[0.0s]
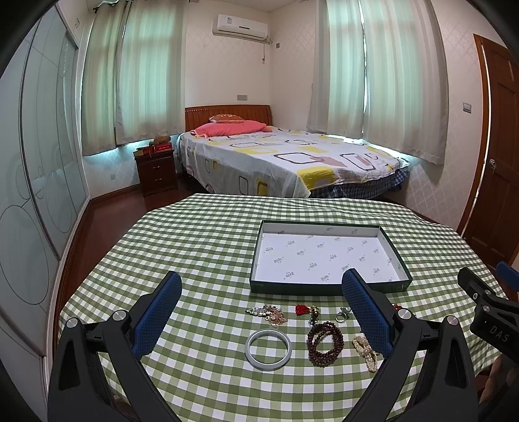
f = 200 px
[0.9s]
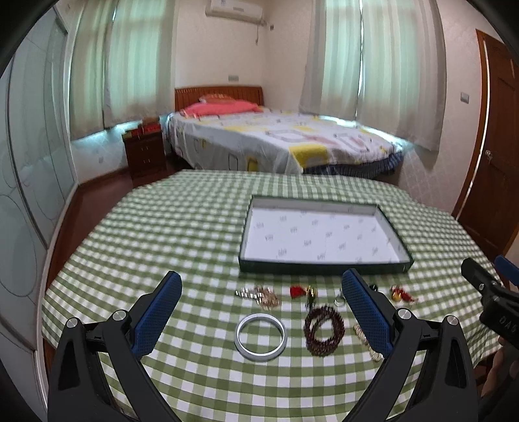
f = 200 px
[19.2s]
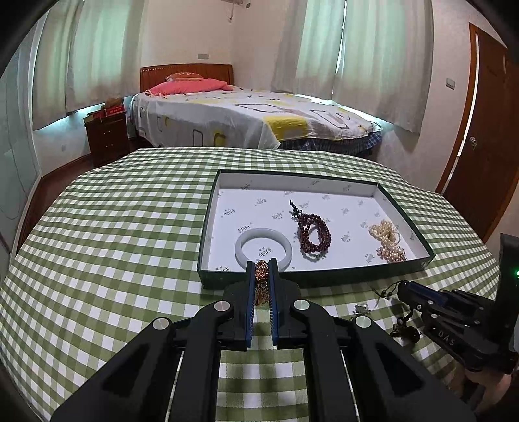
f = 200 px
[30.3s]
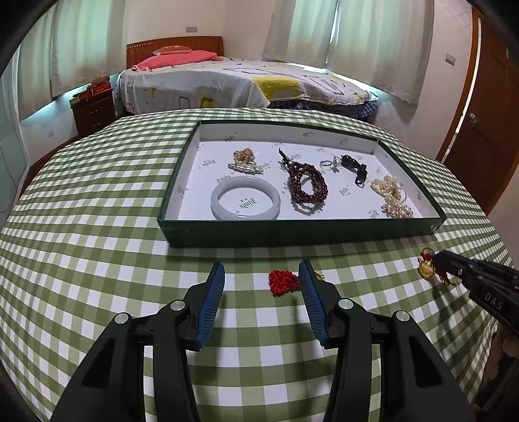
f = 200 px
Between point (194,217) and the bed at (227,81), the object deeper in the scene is the bed at (227,81).
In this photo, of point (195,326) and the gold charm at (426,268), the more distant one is the gold charm at (426,268).
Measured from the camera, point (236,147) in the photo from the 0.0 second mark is 4 ft away.
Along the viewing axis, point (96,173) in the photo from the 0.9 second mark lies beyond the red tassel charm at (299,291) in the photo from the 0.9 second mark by 5 ft.
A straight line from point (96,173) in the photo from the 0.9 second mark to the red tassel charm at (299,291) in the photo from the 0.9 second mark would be 9 ft long.
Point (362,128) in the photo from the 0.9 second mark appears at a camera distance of 6 ft.
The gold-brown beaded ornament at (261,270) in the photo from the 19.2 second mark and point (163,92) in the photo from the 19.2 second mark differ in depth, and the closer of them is the gold-brown beaded ornament at (261,270) in the photo from the 19.2 second mark.
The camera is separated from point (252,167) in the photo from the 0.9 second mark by 3 ft.
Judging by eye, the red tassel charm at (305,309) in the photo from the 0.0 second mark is 1 ft from the camera.
